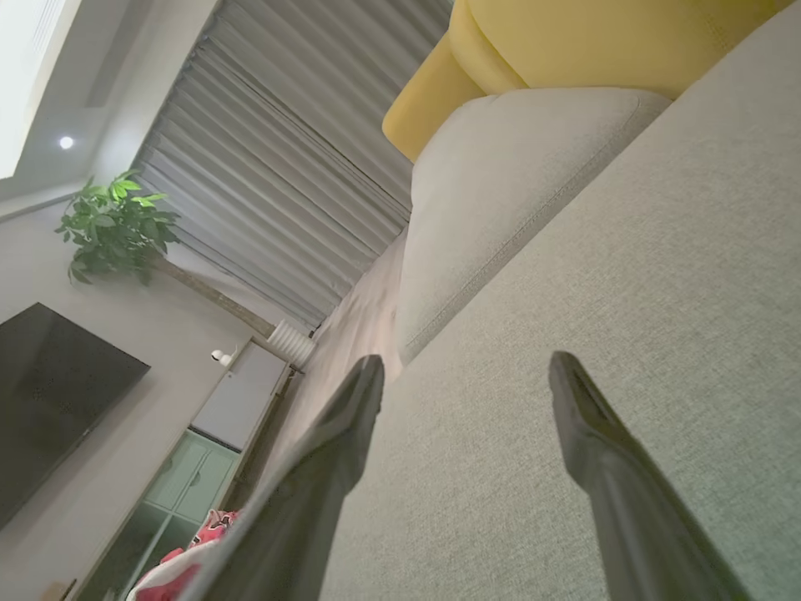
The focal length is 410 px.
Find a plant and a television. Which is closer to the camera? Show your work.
Plant: at (114, 229), depth ≈ 275.1 cm
Television: at (8, 416), depth ≈ 188.5 cm
Compare the depths: 188.5 < 275.1
Closer to the camera: television
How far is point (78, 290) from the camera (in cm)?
267.8
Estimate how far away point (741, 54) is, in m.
0.334
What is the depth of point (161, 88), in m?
3.094
